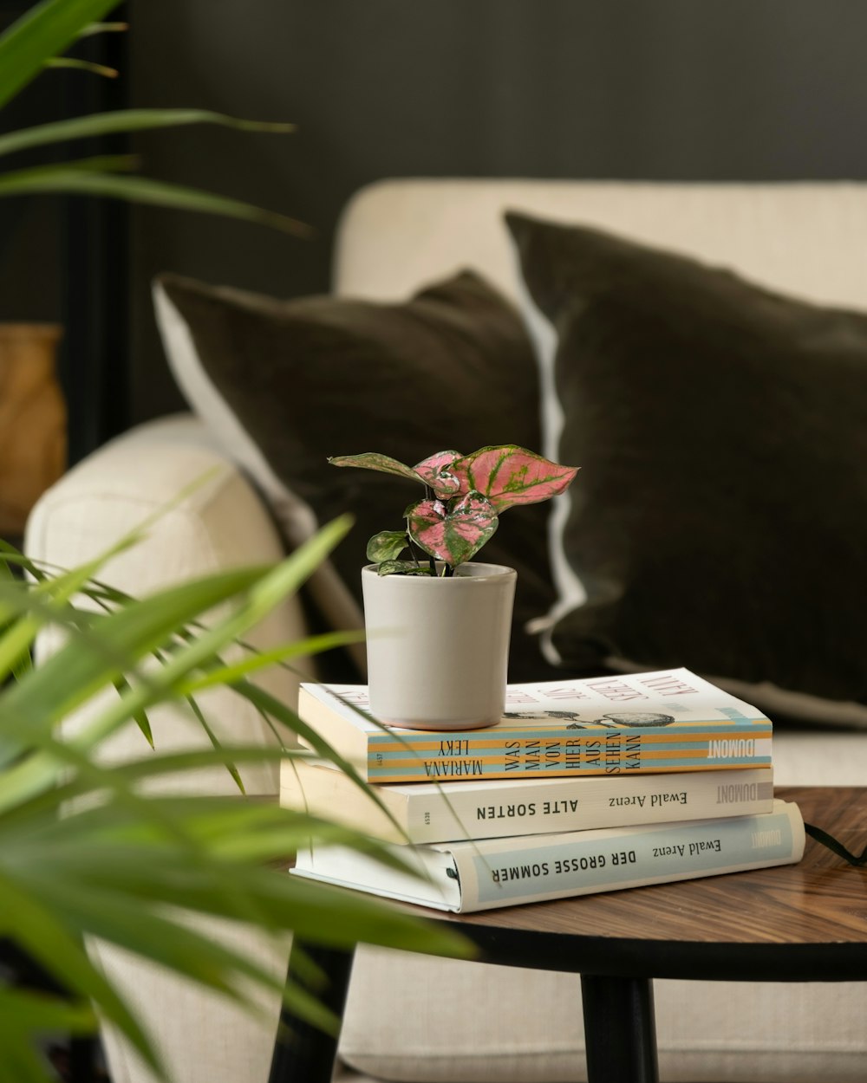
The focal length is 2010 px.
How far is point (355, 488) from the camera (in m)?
1.56
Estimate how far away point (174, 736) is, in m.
1.32
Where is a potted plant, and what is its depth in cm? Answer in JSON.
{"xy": [446, 587], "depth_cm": 99.2}
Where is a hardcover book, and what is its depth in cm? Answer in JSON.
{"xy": [563, 861], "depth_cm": 96.9}
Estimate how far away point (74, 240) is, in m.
2.07
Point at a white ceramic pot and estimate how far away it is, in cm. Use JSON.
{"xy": [439, 646], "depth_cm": 99.4}
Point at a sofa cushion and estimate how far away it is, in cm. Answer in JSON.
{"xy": [364, 408], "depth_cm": 159.9}
